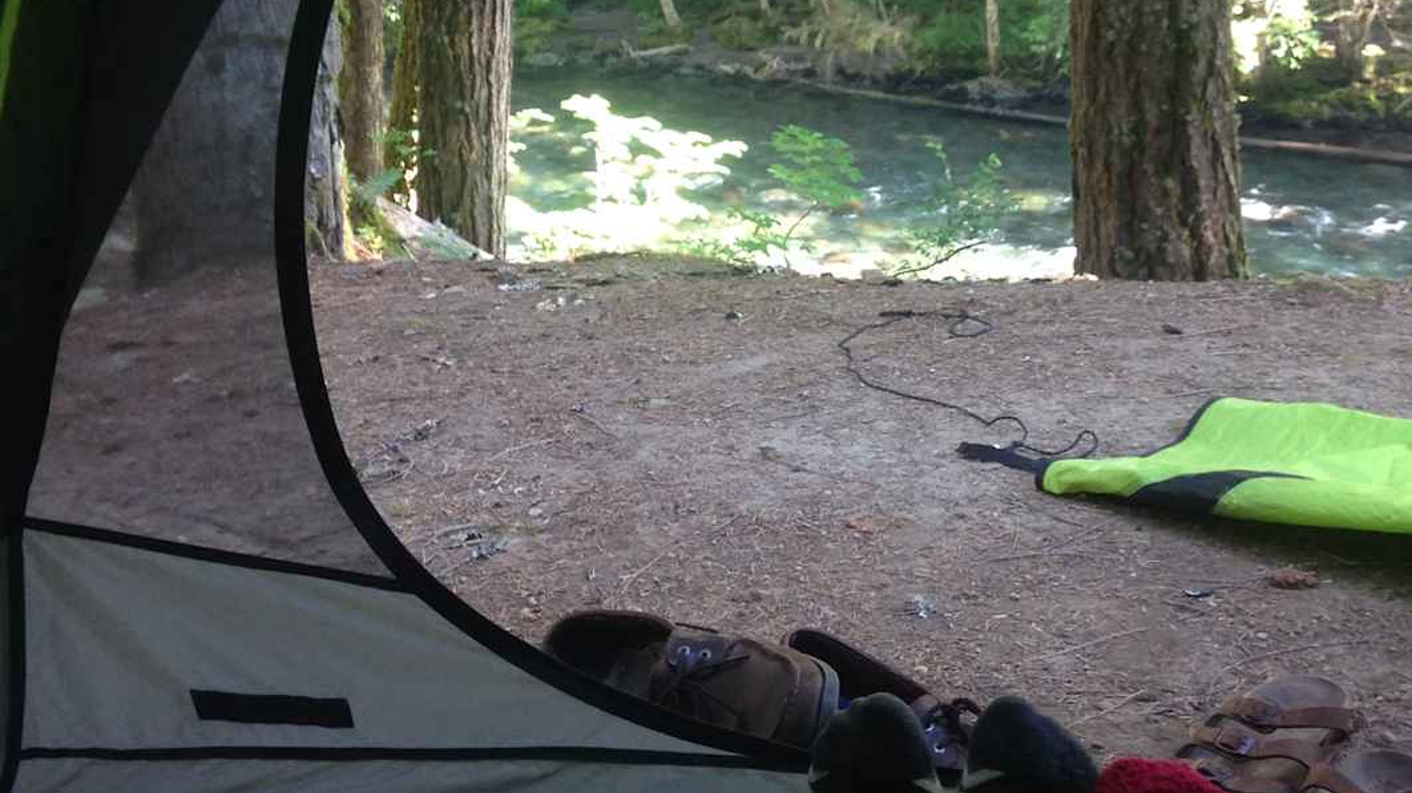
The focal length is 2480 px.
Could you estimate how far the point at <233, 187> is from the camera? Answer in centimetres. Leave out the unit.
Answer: 183.6
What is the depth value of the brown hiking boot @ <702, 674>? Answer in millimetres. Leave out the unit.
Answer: 2045
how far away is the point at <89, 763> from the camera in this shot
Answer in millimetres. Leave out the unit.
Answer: 1902
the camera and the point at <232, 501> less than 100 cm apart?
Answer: No.
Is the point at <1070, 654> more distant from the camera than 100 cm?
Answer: Yes.
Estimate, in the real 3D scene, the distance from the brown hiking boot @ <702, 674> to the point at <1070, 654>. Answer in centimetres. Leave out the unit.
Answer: 50.9
